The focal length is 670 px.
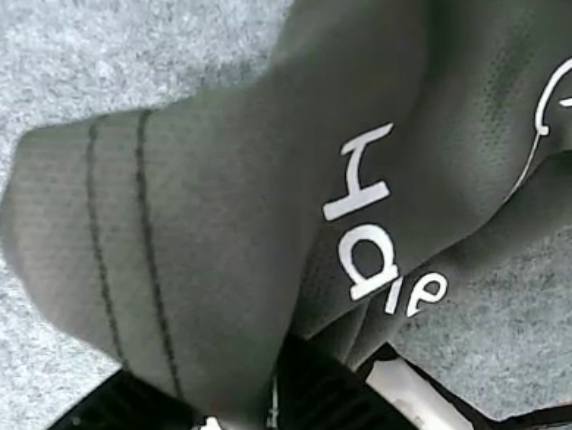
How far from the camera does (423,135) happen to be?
0.157 m

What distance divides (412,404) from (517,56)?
0.120 metres

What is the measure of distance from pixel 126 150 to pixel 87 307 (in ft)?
0.080

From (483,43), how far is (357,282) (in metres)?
0.061

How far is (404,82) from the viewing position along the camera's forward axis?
0.147 metres

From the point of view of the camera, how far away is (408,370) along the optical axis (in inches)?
8.99

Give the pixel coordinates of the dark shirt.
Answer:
[248,165]

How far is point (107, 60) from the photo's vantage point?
0.173 m

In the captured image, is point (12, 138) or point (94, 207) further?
point (12, 138)

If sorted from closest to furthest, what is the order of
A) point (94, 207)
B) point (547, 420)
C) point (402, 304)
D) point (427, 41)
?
1. point (94, 207)
2. point (427, 41)
3. point (402, 304)
4. point (547, 420)

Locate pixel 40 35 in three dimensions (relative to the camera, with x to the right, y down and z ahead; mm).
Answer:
(-62, -45, 169)

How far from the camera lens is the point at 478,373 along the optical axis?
0.229 m

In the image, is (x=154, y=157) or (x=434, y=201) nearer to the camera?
(x=154, y=157)

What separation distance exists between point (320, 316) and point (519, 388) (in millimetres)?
115

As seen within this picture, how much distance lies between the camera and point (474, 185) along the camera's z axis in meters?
0.163

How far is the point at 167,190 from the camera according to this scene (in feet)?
0.312

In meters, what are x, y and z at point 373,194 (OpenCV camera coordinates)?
(0.020, -0.005, 0.150)

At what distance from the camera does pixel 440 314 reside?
0.214 m
